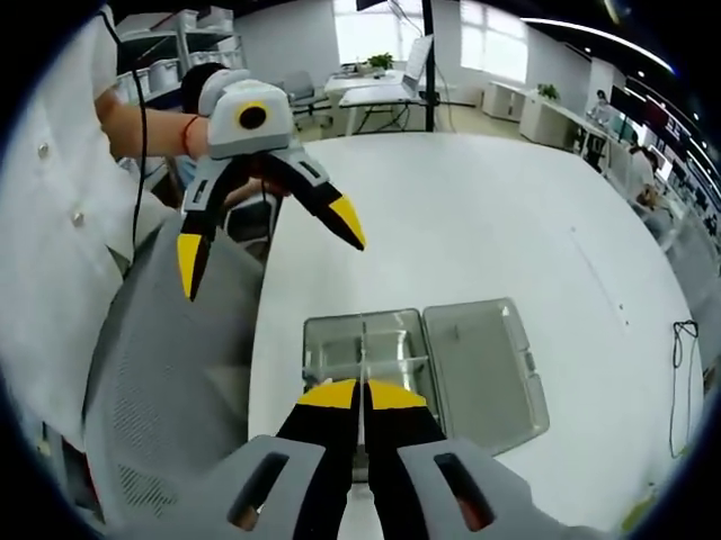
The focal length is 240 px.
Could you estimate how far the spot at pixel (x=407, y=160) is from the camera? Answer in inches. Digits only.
20.6

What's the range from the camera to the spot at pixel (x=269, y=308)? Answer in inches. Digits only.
11.8

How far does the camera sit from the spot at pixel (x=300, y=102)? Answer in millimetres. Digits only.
2812

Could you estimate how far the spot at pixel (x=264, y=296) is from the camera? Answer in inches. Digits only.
12.3

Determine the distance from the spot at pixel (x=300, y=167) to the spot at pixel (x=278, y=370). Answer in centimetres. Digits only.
21.9

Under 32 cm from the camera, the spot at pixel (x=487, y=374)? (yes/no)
yes

